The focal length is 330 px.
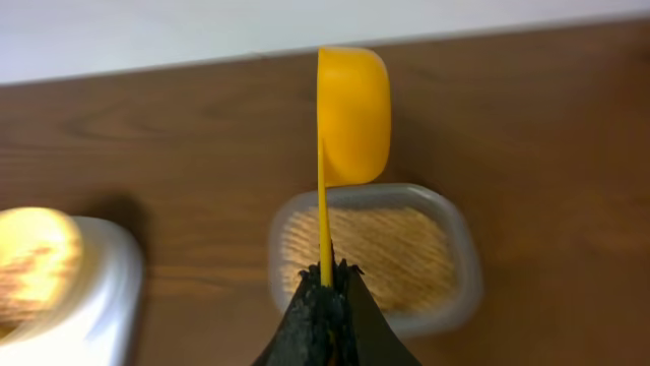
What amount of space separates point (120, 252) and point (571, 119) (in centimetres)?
54.1

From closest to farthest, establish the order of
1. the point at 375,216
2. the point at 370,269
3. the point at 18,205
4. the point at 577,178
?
1. the point at 370,269
2. the point at 375,216
3. the point at 577,178
4. the point at 18,205

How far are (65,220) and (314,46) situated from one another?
0.39 meters

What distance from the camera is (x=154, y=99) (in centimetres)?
47.5

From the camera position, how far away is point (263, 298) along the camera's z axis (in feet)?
1.07

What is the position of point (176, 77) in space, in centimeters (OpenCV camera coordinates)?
(-22.0, -15.6, 49.5)

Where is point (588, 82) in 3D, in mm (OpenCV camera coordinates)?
(359, -132, 439)

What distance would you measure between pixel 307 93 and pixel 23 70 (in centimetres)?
42.9

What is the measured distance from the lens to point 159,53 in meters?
0.49

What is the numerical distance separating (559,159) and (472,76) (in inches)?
6.13

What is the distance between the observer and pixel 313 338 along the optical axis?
0.06 meters

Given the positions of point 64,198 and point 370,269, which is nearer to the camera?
point 370,269

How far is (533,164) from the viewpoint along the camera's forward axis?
0.38m

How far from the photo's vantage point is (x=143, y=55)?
0.49 metres

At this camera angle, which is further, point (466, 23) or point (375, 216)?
point (466, 23)

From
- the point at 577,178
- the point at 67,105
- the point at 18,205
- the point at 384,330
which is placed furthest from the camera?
the point at 67,105

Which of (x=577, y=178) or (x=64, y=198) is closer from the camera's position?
(x=577, y=178)

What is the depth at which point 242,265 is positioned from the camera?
0.34 meters

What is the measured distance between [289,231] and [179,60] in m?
0.37

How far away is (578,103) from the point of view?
1.387 ft

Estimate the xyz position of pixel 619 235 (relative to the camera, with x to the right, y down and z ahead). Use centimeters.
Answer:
(30.6, 5.6, 33.6)

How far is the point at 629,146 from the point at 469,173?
7.64 inches

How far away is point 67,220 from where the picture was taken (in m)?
0.29
